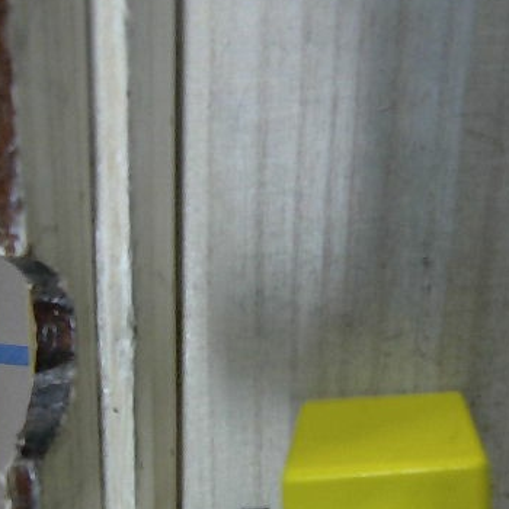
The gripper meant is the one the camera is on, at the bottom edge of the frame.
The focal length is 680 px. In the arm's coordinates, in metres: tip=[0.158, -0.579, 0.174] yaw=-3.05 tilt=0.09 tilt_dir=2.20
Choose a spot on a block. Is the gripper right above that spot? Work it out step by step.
Block: pixel (386, 493)
Where the gripper would land: (391, 490)
Gap right in the picture ≈ -0.001 m
Gap up in the picture ≈ 0.000 m
Picture right, in the arm's axes = (cos(yaw), sin(yaw)) = (cos(-3.05), sin(-3.05)) = (-0.996, -0.091)
Picture up, in the arm's axes = (-sin(yaw), cos(yaw)) = (0.091, -0.996)
Move = gap right · picture right + gap up · picture up = -0.001 · (-0.996, -0.091) + 0.000 · (0.091, -0.996) = (0.001, 0.000) m
Goal = tip + move = (0.158, -0.579) + (0.001, 0.000) = (0.159, -0.579) m
Length of the move = √(0.001² + 0.000²) = 0.001 m
Lined up (within 0.02 m)? 0.001 < 0.02, so yes
